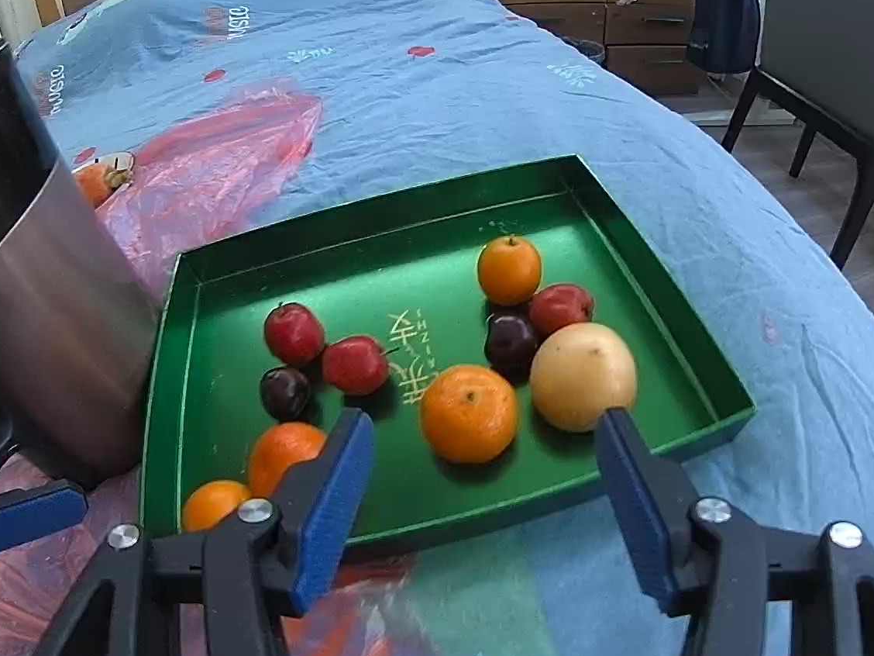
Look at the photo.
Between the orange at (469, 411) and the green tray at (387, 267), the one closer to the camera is the orange.
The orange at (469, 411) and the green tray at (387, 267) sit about 6 inches from each other.
